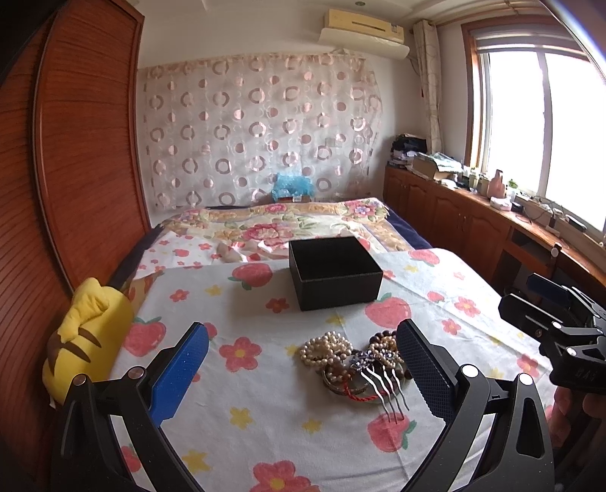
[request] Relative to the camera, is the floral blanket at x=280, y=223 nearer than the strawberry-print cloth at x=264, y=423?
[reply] no
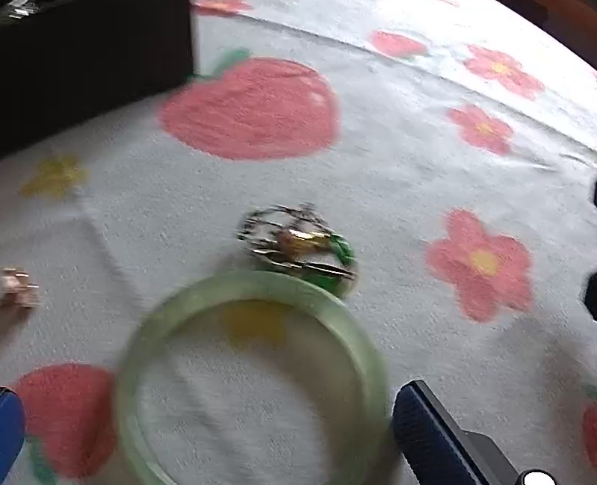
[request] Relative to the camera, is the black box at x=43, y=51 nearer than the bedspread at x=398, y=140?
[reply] yes
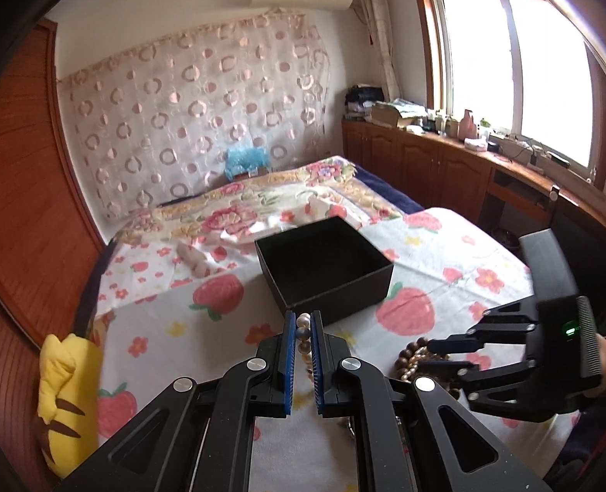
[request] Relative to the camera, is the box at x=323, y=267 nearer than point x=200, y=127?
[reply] yes
